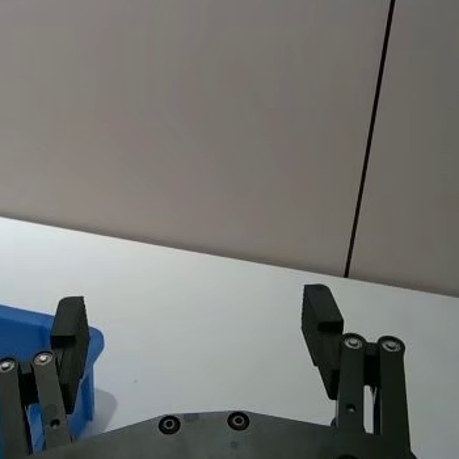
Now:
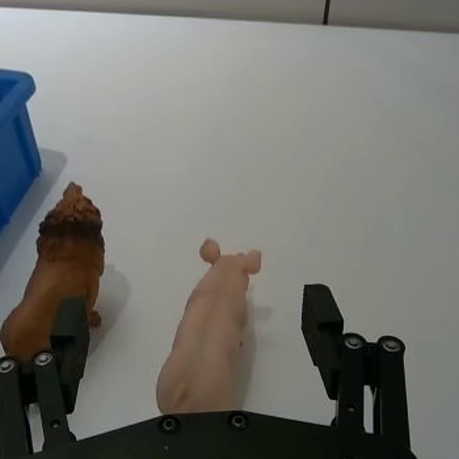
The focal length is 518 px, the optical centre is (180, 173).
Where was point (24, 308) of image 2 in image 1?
out of view
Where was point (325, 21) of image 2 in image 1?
[347, 274]
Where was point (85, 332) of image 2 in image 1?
on the gripper
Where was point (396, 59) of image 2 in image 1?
[412, 320]
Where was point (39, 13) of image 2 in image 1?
[93, 238]
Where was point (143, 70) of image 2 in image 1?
[185, 309]
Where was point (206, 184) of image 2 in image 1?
hidden
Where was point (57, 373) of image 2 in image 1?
on the gripper
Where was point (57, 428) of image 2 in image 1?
on the gripper
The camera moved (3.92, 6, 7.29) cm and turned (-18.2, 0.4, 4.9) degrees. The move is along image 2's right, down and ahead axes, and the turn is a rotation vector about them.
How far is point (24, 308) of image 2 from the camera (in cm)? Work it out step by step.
In image 1: out of view, so can't triangulate
Depth ≈ 22.6 cm
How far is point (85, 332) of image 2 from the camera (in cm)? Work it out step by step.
In image 1: it moves with the camera, so can't triangulate
Depth ≈ 16.8 cm
